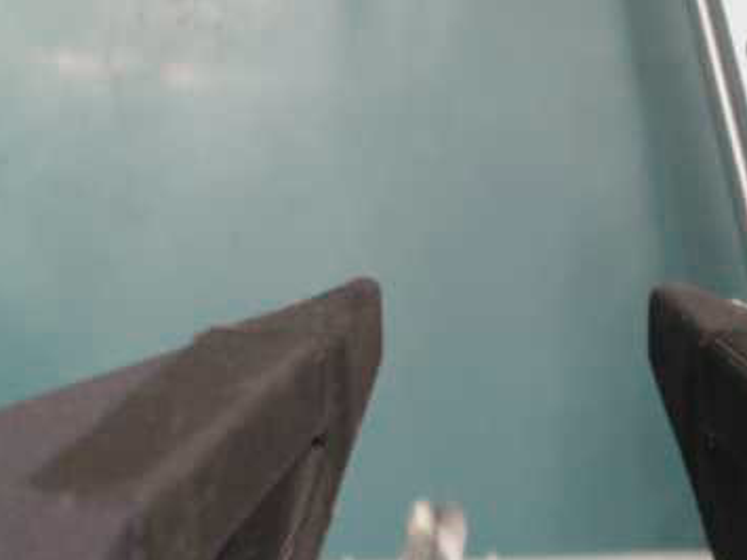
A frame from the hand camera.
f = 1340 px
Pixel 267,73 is 0.0 centimetres above the tabletop.
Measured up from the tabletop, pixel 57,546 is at 25.7 centimetres.
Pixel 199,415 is 24.4 centimetres above the tabletop.
